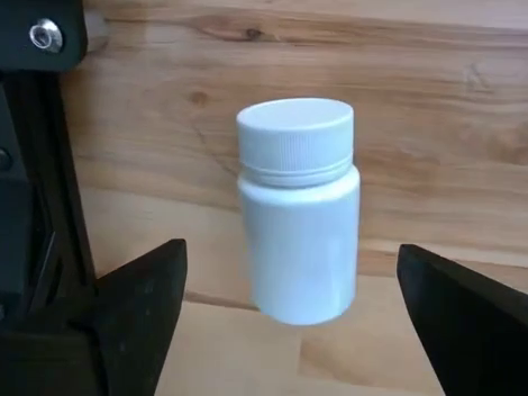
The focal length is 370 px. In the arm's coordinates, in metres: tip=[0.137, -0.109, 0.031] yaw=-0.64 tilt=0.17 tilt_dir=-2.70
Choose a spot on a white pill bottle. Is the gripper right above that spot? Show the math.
White pill bottle: at (299, 178)
Going straight down, the gripper lands at: (296, 249)
Offset right in the picture ≈ 0.000 m
Offset up in the picture ≈ 0.024 m
Picture right, in the arm's axes = (cos(yaw), sin(yaw)) = (cos(-0.64), sin(-0.64)) = (0.802, -0.597)
Picture up, in the arm's axes = (-sin(yaw), cos(yaw)) = (0.597, 0.802)
Move = offset right × picture right + offset up × picture up = 0.000 × (0.802, -0.597) + 0.024 × (0.597, 0.802) = (0.014, 0.019) m
Goal = tip + move = (0.137, -0.109) + (0.014, 0.019) = (0.151, -0.090) m
Distance to move = √(0.014² + 0.019²) = 0.024 m
Lined up (within 0.02 m)? 0.024 ≥ 0.02, so no
